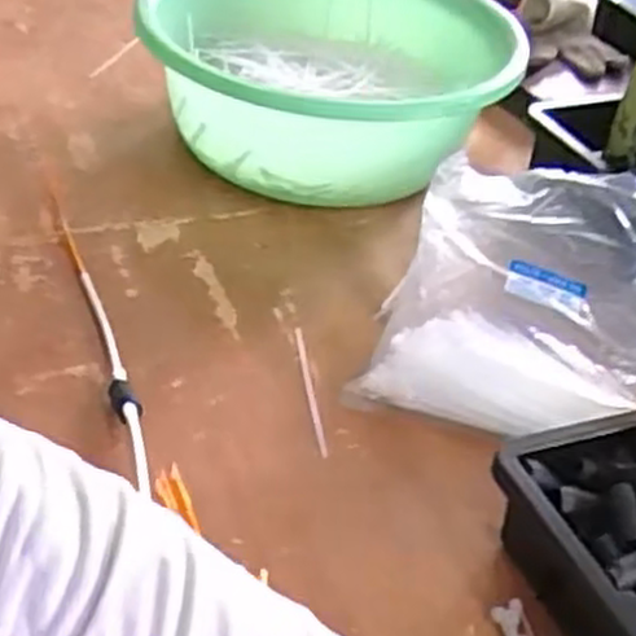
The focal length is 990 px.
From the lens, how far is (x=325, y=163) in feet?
2.41

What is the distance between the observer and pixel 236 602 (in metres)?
0.30

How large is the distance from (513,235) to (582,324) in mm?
85

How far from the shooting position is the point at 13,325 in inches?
25.29

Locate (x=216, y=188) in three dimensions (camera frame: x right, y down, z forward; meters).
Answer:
(-0.083, -0.106, 0.804)

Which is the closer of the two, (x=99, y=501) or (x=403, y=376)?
(x=99, y=501)

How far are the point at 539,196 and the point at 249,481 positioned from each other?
1.013 ft

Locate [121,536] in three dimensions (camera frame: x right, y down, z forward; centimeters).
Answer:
(-6.1, 6.7, 30.3)

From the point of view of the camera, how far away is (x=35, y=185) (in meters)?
0.76

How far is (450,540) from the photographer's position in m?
0.54

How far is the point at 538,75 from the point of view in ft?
3.22

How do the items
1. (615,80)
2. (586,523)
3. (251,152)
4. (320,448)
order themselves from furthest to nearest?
(615,80) > (251,152) > (320,448) > (586,523)

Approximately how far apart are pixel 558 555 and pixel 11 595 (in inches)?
10.93

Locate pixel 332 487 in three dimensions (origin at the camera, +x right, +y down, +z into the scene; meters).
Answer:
(0.008, 0.096, 0.566)

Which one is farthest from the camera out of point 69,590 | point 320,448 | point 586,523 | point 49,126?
point 49,126

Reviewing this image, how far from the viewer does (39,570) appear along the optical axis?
0.932 ft

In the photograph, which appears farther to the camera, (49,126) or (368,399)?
(49,126)

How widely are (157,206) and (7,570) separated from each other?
51.4 centimetres

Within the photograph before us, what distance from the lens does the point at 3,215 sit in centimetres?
73.1

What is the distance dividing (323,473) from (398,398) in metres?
0.08

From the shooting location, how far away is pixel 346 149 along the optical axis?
71.9cm

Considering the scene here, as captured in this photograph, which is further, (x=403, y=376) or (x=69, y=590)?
(x=403, y=376)

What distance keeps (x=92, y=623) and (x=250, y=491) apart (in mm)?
276
